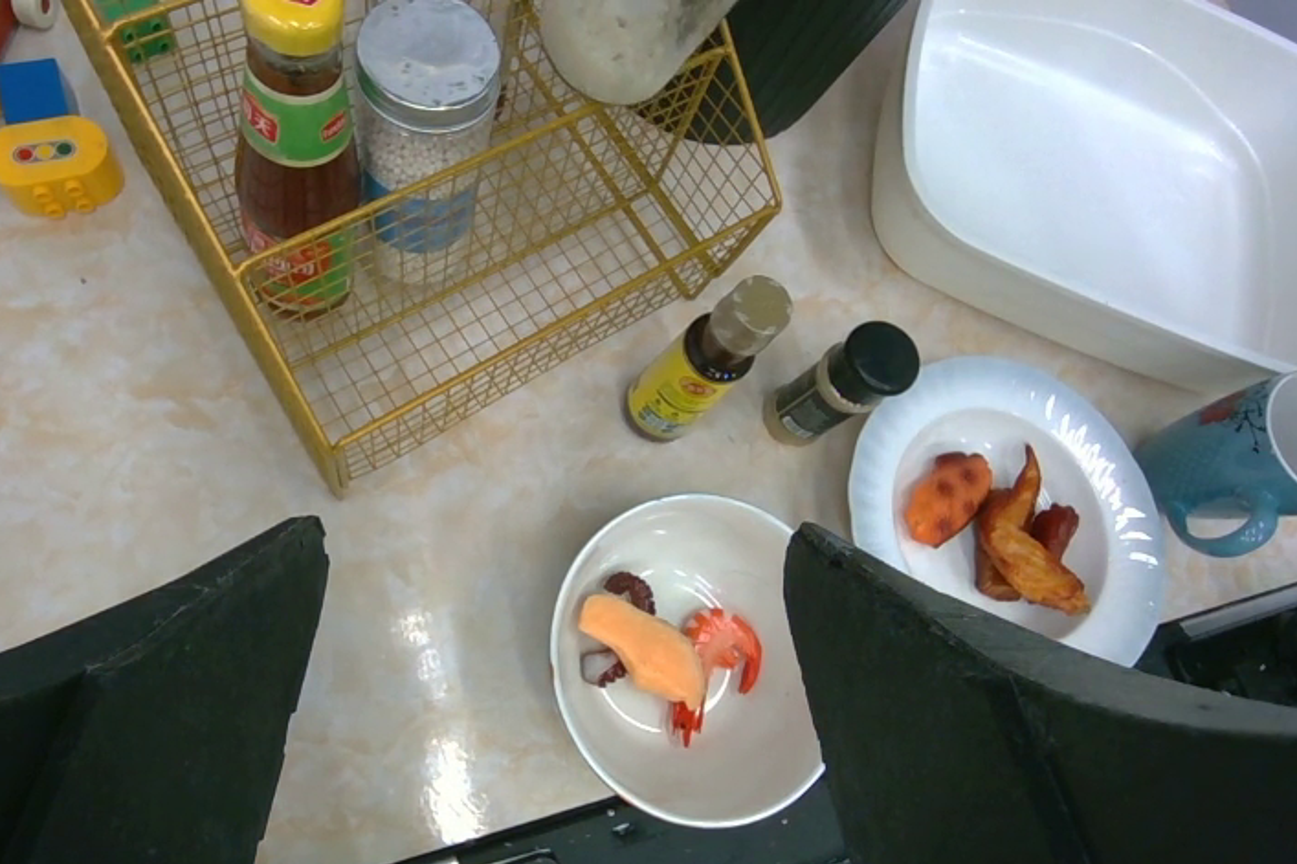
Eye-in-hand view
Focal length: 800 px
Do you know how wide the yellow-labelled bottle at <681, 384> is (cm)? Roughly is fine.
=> 3 cm
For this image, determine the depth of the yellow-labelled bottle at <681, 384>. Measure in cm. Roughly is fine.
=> 40 cm
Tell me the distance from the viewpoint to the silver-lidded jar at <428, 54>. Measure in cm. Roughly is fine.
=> 30 cm
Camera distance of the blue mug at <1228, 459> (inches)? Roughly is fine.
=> 18 in
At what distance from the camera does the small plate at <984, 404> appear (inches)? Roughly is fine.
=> 19 in
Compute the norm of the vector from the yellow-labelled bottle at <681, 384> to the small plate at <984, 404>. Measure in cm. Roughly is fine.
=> 22 cm
